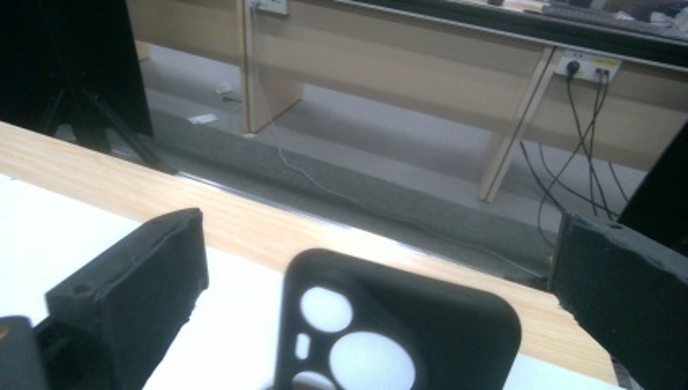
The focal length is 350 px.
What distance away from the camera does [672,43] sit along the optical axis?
978 mm

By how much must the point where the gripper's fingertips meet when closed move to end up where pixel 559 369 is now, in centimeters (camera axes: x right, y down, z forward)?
(15.5, 12.6, 15.4)

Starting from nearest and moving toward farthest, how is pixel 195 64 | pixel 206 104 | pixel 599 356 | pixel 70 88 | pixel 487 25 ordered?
pixel 599 356 → pixel 487 25 → pixel 70 88 → pixel 206 104 → pixel 195 64

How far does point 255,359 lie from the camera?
247 millimetres

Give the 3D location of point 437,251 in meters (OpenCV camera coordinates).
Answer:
(0.355, 0.212, 1.344)

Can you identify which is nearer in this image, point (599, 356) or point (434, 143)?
point (599, 356)

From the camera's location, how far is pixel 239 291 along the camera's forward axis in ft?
0.95

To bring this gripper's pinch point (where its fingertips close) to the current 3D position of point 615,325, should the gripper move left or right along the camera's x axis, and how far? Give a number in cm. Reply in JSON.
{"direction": "right", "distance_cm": 4.8}

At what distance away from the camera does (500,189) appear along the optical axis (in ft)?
5.64

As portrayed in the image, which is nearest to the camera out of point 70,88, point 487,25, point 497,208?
point 487,25

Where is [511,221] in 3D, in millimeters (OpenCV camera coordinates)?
(729, 115, 1528)

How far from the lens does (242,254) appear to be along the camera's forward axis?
0.34m

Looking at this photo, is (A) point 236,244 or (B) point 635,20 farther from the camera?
(B) point 635,20

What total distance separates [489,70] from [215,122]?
1.33 metres

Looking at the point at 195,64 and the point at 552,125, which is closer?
the point at 552,125

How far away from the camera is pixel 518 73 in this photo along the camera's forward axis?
1289 mm

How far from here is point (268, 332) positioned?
265mm

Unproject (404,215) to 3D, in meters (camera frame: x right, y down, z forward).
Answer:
(0.254, 0.083, 1.474)

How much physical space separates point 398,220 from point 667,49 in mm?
971

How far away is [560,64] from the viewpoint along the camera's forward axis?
1210 millimetres

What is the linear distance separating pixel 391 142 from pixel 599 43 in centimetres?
105.1

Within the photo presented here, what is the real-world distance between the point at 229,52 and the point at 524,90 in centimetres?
125.2

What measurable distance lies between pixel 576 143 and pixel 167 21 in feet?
5.93

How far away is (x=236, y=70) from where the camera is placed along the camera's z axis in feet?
7.89

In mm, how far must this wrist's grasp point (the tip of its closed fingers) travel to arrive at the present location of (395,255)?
259

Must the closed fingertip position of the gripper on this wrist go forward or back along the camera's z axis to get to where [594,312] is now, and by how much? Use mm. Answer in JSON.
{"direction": "back", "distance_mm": 35}

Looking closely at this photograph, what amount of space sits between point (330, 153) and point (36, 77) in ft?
3.79
